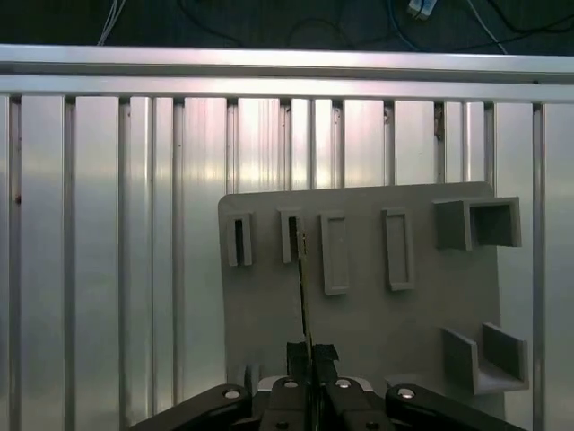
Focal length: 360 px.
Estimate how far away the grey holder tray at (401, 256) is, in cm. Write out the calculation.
Actual size ≈ 20.5 cm
Edge pixels: (225, 309), (498, 296)
Apparent size = √((498 - 225)² + (309 - 296)²) = 273 px
Distance = focal length · actual size / apparent size = 360 · 20.5 / 273 = 27.0 cm
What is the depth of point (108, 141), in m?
0.26
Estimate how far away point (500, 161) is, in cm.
27.6
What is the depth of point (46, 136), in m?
0.26
